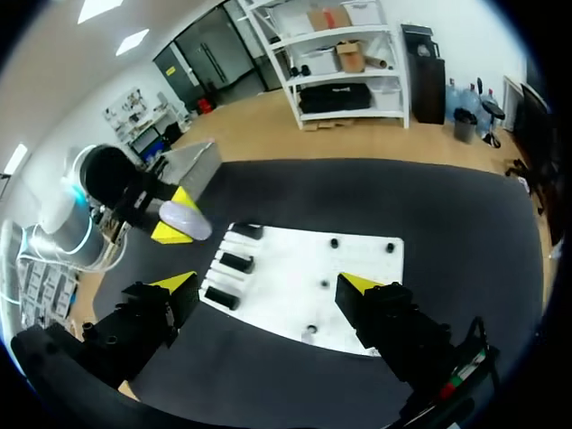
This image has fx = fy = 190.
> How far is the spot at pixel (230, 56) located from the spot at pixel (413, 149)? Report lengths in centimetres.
I'd say 360.9 cm.
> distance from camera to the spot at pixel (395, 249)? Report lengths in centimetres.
Somewhere near 22.8 cm.
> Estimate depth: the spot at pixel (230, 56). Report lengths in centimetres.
I'd estimate 267.3 cm.
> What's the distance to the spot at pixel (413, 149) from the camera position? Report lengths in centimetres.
128.2 cm.
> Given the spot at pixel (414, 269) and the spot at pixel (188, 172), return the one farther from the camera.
the spot at pixel (188, 172)
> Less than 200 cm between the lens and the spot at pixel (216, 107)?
no
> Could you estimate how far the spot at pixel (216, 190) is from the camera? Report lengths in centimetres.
Depth: 45.9 cm.
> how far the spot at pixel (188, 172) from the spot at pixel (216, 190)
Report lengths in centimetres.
Best guess: 8.8 cm.
